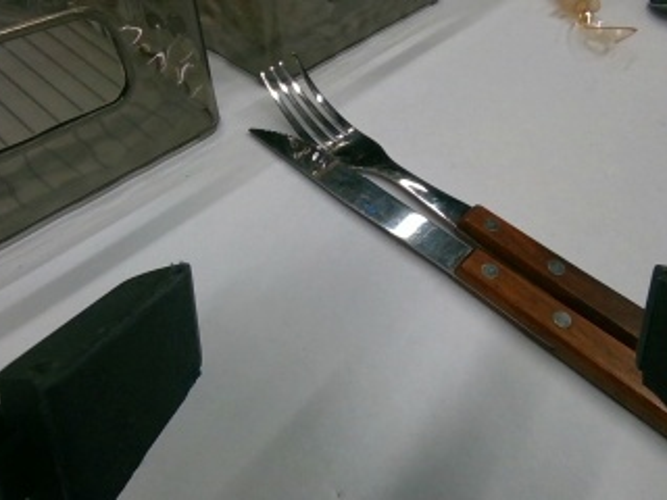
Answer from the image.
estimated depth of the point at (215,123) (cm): 19.9
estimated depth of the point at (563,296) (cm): 14.5
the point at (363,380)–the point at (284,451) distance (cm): 3.0
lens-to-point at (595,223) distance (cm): 17.6
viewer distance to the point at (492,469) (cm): 12.1
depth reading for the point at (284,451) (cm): 12.4
